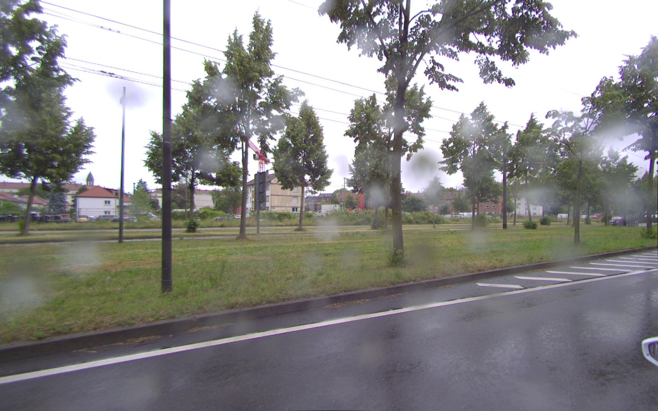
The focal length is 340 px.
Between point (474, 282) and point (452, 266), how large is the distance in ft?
2.46

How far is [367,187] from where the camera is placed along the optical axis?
121 ft

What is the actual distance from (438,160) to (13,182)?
99.6 feet

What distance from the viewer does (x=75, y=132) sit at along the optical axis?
72.0 ft

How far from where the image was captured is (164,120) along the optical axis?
5.05m

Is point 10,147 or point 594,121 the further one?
point 10,147

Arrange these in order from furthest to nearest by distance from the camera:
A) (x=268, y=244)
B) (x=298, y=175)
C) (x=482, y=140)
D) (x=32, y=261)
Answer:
(x=298, y=175), (x=482, y=140), (x=268, y=244), (x=32, y=261)

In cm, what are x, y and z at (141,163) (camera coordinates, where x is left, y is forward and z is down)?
(1454, 2585, -328)

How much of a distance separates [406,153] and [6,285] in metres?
22.0

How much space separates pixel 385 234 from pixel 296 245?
381 inches

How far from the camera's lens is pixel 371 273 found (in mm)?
7343

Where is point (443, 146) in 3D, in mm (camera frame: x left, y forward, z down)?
(-9543, 28740, -5004)

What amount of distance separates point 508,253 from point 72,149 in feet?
83.9

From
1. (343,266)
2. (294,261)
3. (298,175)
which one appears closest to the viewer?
(343,266)

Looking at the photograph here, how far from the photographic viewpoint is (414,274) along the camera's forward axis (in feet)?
23.7

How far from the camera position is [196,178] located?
27.9 m

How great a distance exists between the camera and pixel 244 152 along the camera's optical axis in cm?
1739

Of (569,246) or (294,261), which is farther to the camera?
(569,246)

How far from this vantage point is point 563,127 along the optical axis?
532 inches

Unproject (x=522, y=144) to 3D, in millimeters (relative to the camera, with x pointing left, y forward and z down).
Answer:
(-18919, 33514, -6116)

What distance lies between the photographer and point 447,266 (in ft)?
26.9

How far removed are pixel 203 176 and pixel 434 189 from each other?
2865cm

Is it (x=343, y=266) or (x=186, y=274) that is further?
(x=343, y=266)
